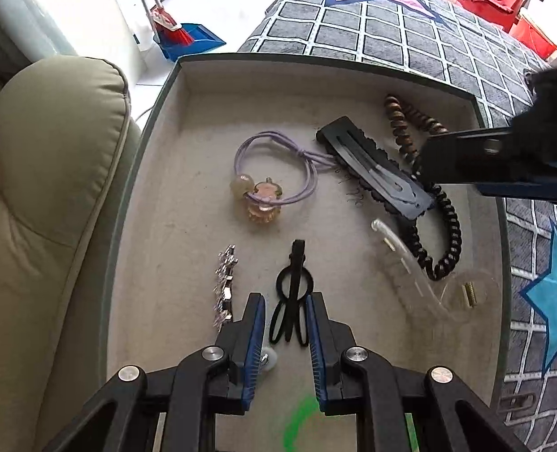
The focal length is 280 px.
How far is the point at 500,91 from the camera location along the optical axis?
0.638 ft

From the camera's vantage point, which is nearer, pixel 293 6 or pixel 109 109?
pixel 293 6

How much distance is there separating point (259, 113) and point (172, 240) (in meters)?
0.10

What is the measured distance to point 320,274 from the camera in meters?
0.14

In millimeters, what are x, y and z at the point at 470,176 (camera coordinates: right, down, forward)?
(67, -18, 78)

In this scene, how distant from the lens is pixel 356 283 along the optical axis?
0.471ft

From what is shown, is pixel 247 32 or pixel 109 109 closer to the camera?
pixel 109 109

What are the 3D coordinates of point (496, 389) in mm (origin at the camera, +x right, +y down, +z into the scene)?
(120, 90, 97)

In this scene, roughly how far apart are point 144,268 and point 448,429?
0.512 feet

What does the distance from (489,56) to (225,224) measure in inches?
14.07

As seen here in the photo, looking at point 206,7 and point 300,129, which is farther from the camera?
point 206,7

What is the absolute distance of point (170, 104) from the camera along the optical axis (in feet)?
0.51

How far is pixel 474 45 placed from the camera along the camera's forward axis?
219 mm

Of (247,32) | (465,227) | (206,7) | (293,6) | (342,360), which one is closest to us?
(342,360)

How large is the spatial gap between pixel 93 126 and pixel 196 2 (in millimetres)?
1368

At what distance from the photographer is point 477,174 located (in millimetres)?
75

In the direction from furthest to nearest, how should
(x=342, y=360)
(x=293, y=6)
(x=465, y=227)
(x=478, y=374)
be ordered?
(x=293, y=6)
(x=465, y=227)
(x=478, y=374)
(x=342, y=360)

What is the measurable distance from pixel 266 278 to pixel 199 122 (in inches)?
4.41

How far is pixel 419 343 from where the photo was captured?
13.3cm

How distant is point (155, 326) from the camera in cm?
13.7

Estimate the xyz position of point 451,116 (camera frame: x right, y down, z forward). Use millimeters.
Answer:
(125, -80, 161)

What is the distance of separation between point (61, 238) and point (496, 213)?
0.44m

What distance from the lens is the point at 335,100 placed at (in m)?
0.17
